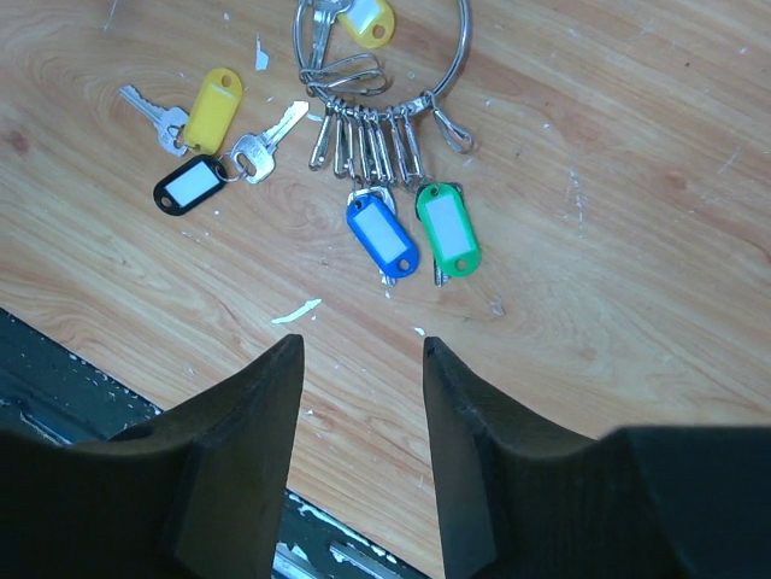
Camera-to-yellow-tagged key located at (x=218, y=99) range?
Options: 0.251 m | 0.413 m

0.251 m

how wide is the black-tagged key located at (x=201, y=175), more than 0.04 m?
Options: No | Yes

No

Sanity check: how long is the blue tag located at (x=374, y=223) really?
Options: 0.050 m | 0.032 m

0.050 m

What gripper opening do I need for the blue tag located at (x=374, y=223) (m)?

0.021 m

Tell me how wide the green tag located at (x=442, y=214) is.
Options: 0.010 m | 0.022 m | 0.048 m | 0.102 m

0.022 m

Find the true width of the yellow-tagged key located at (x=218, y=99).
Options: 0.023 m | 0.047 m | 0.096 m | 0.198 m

0.023 m

